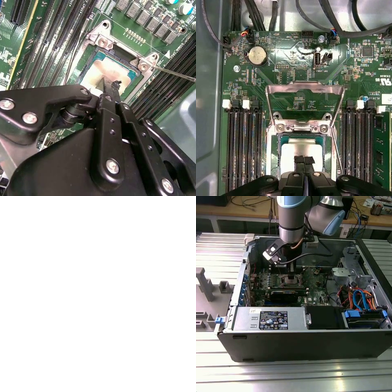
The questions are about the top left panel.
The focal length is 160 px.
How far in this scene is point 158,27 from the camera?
0.14 metres

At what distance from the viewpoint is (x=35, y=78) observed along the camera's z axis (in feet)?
0.55

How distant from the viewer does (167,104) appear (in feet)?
0.61

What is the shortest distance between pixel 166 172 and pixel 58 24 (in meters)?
0.14

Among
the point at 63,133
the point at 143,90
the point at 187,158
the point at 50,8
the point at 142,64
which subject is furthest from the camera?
the point at 63,133

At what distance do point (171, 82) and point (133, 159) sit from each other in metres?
0.12

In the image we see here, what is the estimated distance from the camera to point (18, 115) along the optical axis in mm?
65

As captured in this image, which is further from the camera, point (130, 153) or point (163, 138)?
point (163, 138)

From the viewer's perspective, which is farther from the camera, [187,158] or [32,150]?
[187,158]

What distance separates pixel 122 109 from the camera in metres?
0.13

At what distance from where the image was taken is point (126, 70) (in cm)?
15.6

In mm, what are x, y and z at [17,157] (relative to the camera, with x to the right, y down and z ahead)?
(-30, 22, 60)

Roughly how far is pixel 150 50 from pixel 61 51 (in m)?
0.08

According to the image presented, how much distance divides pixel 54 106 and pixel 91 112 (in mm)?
31

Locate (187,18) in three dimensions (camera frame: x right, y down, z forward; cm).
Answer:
(7.7, -6.8, 13.8)

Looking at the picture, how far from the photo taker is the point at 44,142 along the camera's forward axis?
21.6 cm

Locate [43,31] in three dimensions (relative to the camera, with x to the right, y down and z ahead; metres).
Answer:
(-0.048, -0.059, 0.141)

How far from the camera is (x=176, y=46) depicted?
0.495 feet

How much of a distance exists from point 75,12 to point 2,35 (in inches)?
2.81

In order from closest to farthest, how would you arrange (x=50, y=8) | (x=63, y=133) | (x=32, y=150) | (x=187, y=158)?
(x=32, y=150), (x=187, y=158), (x=50, y=8), (x=63, y=133)

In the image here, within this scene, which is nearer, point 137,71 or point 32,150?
point 32,150

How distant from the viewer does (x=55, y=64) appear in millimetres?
159

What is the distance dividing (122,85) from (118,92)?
17 millimetres
